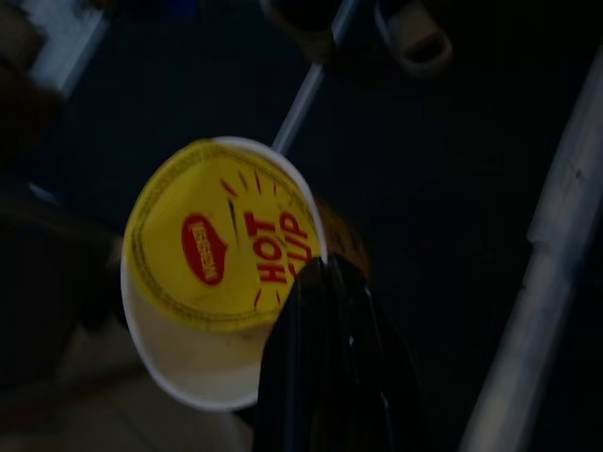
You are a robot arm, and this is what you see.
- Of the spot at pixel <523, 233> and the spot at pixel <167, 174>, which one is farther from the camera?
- The spot at pixel <523, 233>.
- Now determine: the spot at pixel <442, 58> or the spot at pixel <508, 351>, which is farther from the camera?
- The spot at pixel <442, 58>.
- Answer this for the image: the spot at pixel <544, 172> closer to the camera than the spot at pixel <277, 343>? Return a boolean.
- False
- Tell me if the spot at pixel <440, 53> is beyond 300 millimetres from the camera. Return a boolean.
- True
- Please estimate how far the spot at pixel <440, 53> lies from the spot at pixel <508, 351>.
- 475 millimetres.
